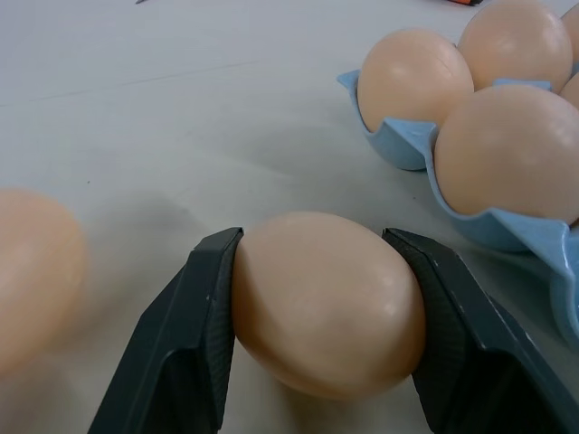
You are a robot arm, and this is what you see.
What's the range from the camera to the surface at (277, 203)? 13.8 cm, roughly.
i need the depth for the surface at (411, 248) 8.4 cm.
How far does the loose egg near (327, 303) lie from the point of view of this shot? It's 6.9 cm away.
